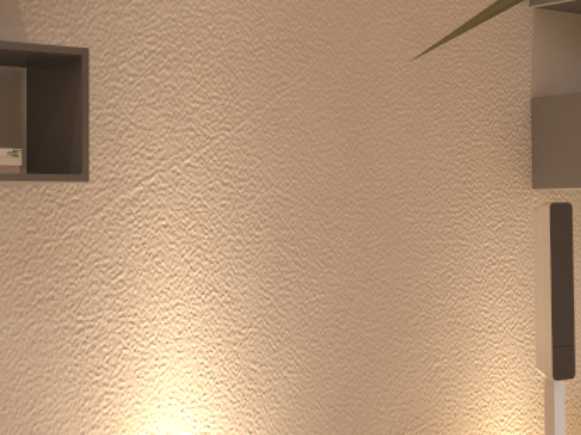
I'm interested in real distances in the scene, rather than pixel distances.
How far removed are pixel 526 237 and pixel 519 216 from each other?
0.22ft

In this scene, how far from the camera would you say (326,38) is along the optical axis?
10.2 feet

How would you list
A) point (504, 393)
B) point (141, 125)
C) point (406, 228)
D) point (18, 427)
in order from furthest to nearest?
1. point (504, 393)
2. point (406, 228)
3. point (141, 125)
4. point (18, 427)

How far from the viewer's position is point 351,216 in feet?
10.4

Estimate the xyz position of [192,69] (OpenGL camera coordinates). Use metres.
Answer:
(-0.23, 0.34, -2.88)

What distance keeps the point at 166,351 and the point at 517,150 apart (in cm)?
127

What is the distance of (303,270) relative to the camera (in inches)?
121

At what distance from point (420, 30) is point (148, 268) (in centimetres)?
104

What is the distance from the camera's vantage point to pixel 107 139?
274cm

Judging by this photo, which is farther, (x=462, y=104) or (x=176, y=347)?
(x=462, y=104)

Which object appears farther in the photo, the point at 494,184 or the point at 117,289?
the point at 494,184

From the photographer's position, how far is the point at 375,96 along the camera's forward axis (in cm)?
322

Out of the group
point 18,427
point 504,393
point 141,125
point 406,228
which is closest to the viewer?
point 18,427

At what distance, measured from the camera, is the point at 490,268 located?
3476mm

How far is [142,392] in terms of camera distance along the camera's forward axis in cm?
280

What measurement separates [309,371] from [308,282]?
0.22 m

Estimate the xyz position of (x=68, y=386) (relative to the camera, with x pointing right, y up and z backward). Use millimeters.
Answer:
(-478, -362, -2688)

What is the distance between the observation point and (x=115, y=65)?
2.76 m

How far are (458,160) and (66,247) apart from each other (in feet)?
3.95

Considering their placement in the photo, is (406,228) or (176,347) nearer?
(176,347)

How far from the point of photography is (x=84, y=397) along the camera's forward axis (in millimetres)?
2711

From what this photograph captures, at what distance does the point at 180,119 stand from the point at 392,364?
2.91 ft

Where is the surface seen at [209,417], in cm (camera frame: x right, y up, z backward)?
(-19, -46, -291)
